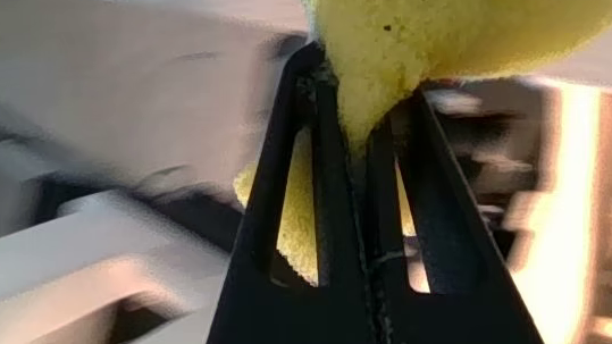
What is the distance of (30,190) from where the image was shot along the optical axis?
52.0cm

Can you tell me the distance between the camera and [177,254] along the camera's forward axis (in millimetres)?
428

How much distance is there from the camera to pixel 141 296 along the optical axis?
39.3 centimetres

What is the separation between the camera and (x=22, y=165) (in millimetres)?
524

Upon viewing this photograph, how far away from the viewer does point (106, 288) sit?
38.2 centimetres

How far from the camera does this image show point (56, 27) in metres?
1.74
